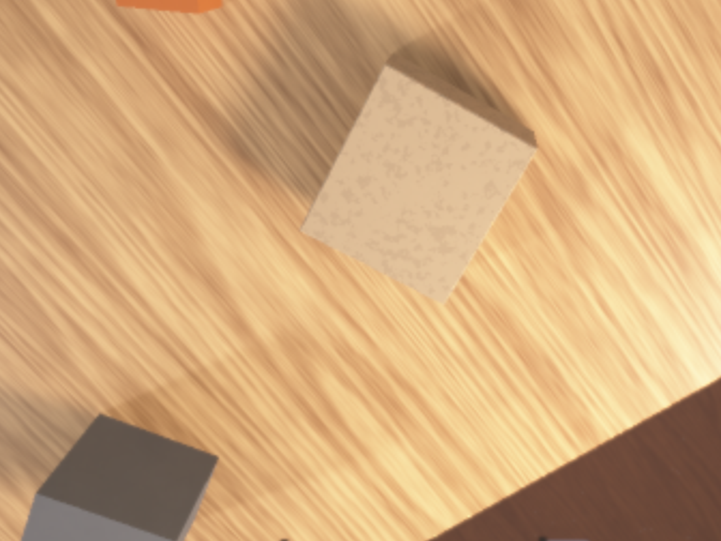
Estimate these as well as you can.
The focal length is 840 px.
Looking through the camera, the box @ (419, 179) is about 0.389 m away.
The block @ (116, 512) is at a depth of 0.445 m.
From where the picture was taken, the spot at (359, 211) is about 0.399 m away.
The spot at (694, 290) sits 0.428 m from the camera.
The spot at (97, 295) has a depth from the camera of 0.476 m.
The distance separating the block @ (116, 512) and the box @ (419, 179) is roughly 0.226 m.
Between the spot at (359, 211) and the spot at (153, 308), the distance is 0.142 m.
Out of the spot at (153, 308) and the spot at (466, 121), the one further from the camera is the spot at (153, 308).
